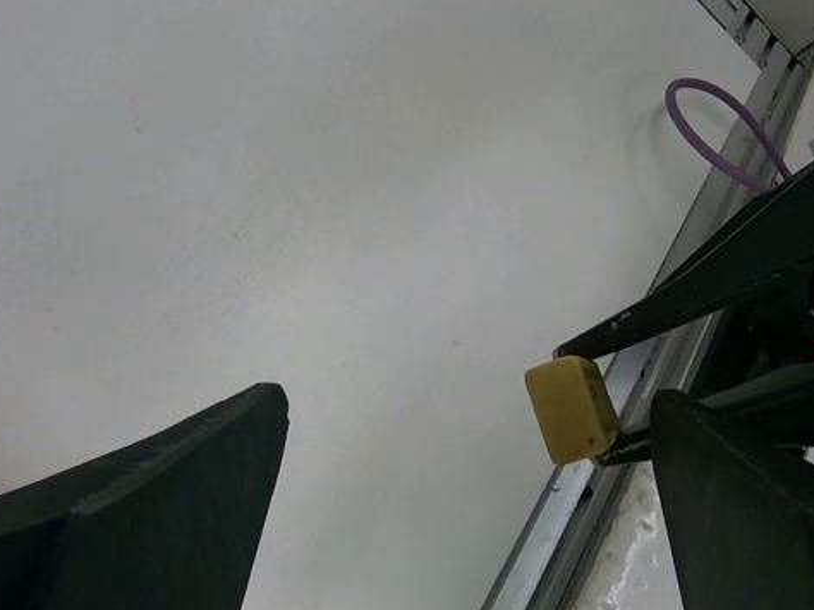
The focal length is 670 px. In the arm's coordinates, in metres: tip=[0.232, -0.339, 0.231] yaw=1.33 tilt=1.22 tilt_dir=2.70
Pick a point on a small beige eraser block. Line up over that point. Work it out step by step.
Small beige eraser block: at (574, 411)
Where the gripper would land: (277, 464)
Offset right in the picture ≈ 0.017 m
Offset up in the picture ≈ -0.004 m
Picture right, in the arm's axes = (cos(yaw), sin(yaw)) = (cos(1.33), sin(1.33)) = (0.238, 0.971)
Picture up, in the arm's axes = (-sin(yaw), cos(yaw)) = (-0.971, 0.238)
Move = offset right × picture right + offset up × picture up = 0.017 × (0.238, 0.971) + (-0.004) × (-0.971, 0.238) = (0.008, 0.016) m
Goal = tip + move = (0.232, -0.339) + (0.008, 0.016) = (0.240, -0.323) m
Distance to move = √(0.008² + 0.016²) = 0.018 m
Lined up before the move (within 0.02 m)? 0.018 < 0.02, so yes
